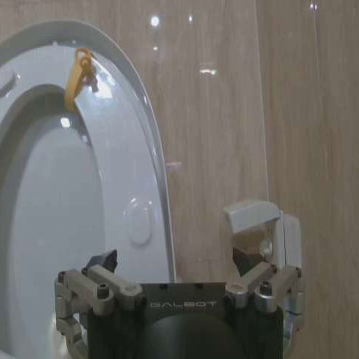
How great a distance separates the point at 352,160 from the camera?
0.455 metres

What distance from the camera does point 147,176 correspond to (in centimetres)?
34.3

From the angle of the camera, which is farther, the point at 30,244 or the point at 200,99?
the point at 200,99

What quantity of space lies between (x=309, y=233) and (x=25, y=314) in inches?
22.61

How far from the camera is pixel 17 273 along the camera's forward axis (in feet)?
1.164

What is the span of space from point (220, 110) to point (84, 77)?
1.260ft

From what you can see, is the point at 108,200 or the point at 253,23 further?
the point at 253,23

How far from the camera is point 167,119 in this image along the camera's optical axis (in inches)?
25.80

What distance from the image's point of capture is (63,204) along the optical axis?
0.377 m

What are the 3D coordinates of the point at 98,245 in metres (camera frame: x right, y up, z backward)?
(-0.126, -0.077, -0.370)

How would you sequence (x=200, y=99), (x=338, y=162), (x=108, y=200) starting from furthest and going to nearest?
(x=200, y=99) > (x=338, y=162) > (x=108, y=200)

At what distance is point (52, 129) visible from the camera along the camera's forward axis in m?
0.397

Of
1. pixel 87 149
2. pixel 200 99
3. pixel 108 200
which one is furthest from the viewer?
pixel 200 99

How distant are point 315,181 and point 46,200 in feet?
1.818

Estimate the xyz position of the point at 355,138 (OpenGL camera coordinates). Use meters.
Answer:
(0.311, 0.054, -0.446)

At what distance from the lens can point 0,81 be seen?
15.89 inches

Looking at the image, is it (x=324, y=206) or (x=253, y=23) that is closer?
(x=324, y=206)

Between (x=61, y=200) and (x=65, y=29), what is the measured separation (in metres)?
0.233

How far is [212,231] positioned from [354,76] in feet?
1.216

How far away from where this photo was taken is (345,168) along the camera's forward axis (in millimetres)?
472

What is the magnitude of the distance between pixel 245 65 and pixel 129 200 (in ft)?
1.621

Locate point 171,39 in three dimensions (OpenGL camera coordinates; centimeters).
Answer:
(-2.5, 29.3, -68.2)

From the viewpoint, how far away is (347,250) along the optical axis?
1.560 ft
